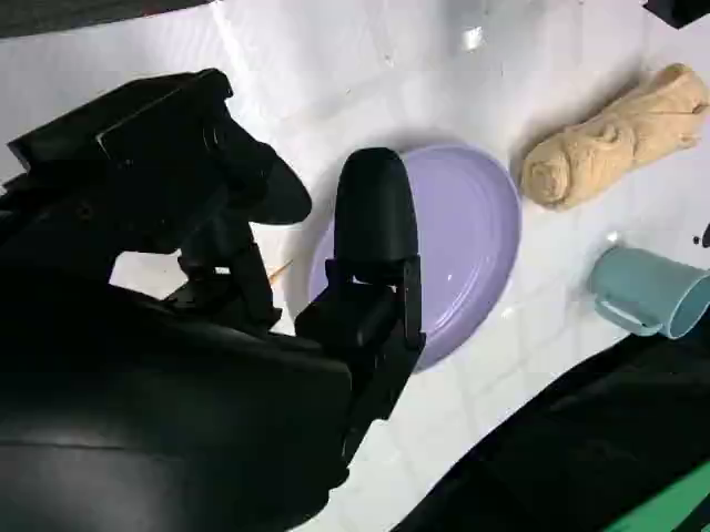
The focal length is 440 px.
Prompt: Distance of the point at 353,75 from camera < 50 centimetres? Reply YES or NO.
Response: YES.

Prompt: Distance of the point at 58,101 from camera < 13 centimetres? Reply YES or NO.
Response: NO.

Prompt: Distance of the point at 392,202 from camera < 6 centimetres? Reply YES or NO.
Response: NO.

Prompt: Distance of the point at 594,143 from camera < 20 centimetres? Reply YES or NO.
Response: NO.

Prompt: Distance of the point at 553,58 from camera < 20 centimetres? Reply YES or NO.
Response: NO.

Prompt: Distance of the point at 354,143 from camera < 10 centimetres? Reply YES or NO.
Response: NO.

